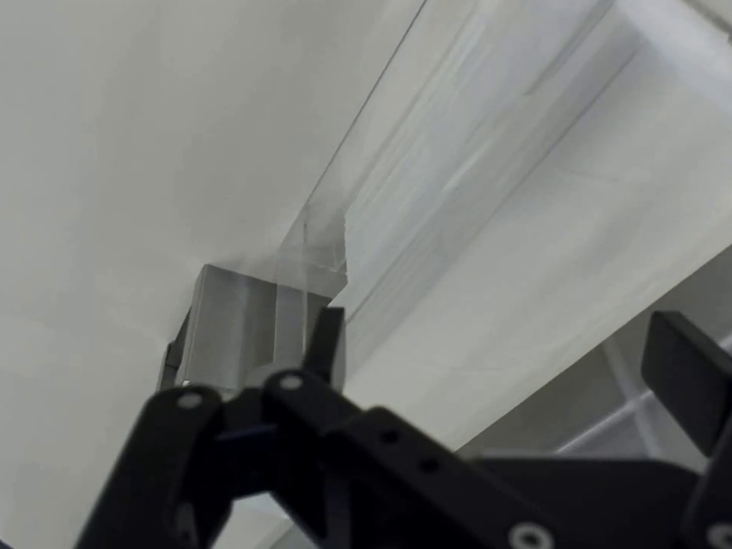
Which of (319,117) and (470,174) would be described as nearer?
(470,174)

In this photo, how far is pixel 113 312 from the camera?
1.663 feet

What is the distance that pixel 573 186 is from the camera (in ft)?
0.614

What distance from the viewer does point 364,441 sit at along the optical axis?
0.089m

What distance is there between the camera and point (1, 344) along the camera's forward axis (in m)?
0.528

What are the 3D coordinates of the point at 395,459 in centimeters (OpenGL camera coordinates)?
(0.5, -2.8, -8.5)

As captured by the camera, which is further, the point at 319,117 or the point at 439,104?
the point at 319,117

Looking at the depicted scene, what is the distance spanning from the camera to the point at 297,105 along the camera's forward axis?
0.370 meters

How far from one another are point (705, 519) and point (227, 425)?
0.267 feet

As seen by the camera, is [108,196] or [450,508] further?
[108,196]

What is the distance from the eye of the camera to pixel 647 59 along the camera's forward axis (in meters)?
0.160

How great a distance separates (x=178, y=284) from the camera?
0.486 m

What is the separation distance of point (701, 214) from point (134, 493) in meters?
0.188

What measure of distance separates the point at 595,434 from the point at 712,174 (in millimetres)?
166

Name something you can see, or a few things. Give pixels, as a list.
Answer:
- clear plastic box (322, 252)

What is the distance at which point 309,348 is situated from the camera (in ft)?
0.431

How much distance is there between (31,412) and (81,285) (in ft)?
0.751

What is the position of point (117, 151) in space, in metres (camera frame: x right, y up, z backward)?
(-0.168, 0.083, -0.387)
